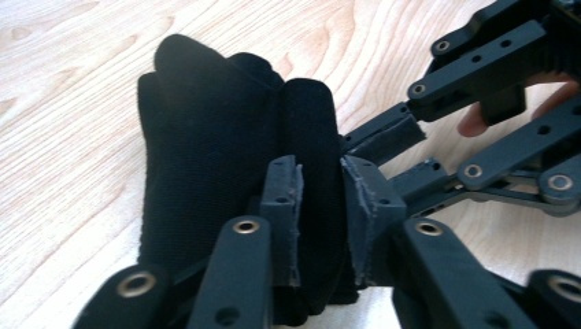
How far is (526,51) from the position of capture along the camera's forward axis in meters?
0.11

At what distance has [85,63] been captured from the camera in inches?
7.31

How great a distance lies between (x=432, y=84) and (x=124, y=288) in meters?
0.13

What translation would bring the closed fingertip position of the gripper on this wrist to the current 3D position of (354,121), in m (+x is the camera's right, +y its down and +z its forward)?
(0.027, -0.032, 0.062)

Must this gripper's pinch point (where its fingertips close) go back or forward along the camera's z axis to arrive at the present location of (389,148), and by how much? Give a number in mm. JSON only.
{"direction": "forward", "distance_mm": 24}

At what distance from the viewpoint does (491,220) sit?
144mm

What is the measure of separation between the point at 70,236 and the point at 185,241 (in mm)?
68

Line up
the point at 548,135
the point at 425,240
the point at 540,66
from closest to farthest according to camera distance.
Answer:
the point at 425,240, the point at 548,135, the point at 540,66

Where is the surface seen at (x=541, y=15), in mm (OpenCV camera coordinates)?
(96, -56, 112)

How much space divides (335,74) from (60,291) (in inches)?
7.14

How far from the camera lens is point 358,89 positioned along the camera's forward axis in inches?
7.53

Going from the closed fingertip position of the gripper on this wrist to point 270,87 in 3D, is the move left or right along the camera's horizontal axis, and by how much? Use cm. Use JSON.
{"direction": "left", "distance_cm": 1.8}

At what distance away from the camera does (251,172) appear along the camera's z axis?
98 millimetres

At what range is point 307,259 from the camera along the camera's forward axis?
88mm

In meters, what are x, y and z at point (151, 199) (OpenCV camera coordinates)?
(-0.045, 0.012, 0.097)

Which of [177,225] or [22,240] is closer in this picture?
[177,225]

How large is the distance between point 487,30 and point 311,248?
0.380ft

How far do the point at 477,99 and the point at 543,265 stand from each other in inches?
3.16

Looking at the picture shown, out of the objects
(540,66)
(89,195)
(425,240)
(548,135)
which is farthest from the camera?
(89,195)

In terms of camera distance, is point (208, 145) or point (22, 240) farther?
point (22, 240)

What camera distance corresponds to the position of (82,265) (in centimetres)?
11.7

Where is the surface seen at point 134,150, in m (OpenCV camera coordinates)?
(-0.079, -0.007, 0.151)

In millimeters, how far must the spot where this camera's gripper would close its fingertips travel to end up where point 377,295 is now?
52

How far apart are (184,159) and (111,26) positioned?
176 millimetres

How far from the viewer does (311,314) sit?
9.4 centimetres

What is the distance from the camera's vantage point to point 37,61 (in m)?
0.18

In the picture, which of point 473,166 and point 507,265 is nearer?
point 473,166
